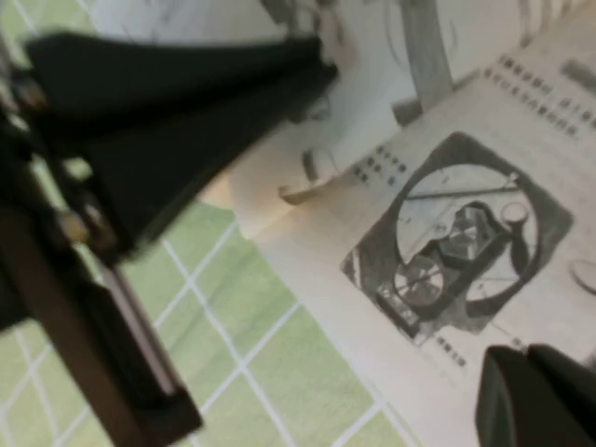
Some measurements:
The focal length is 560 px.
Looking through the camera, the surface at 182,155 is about twelve centimetres away.
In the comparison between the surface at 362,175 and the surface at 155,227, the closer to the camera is the surface at 155,227.
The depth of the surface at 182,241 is twenty-five centimetres.
